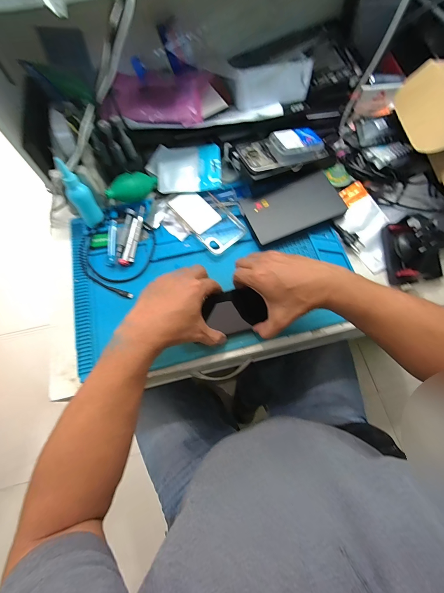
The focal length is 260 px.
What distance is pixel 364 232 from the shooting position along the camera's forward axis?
1.576 feet

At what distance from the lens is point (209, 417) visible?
595mm

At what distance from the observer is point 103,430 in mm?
285

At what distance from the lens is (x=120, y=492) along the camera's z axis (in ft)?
3.004

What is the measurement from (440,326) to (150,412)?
51.4 centimetres

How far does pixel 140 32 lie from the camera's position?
48.8 cm

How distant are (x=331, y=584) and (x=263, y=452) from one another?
0.159 metres

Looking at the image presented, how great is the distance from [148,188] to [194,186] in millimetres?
89

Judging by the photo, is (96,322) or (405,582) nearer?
(405,582)

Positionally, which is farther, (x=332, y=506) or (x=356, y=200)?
(x=356, y=200)

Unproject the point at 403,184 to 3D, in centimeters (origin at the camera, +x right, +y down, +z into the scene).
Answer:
(35.5, -21.9, 50.9)

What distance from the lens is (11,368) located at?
1.358m

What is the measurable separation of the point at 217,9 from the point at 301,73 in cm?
19.3

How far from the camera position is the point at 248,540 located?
221 millimetres

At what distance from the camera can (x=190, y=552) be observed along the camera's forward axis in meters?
0.226

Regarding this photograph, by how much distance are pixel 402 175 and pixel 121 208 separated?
0.565m

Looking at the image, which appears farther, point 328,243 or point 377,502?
point 328,243

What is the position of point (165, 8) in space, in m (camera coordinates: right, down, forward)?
(-0.100, -0.508, 0.460)

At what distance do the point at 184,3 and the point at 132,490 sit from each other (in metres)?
1.321

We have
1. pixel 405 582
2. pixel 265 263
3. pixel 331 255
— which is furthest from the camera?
pixel 331 255

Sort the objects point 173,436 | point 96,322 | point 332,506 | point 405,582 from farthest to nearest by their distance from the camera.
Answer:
point 173,436, point 96,322, point 332,506, point 405,582

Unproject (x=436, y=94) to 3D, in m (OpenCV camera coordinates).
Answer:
(0.343, -0.322, 0.416)

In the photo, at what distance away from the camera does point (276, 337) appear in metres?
0.418
